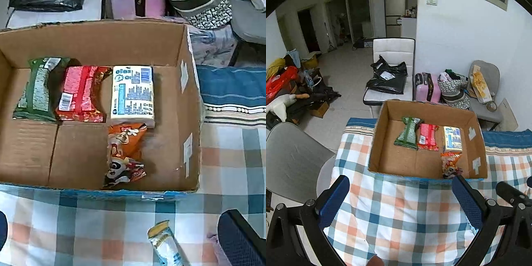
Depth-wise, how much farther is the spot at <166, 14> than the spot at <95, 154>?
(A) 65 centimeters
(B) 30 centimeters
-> (A) 65 centimeters
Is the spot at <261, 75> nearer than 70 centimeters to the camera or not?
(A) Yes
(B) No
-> (A) Yes
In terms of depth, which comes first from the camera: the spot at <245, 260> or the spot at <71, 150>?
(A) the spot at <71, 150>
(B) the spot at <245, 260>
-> (B) the spot at <245, 260>
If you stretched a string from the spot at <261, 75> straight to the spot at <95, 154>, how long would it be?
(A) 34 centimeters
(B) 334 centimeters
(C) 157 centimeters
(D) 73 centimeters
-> (A) 34 centimeters
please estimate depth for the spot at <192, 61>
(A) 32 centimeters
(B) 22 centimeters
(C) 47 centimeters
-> (A) 32 centimeters
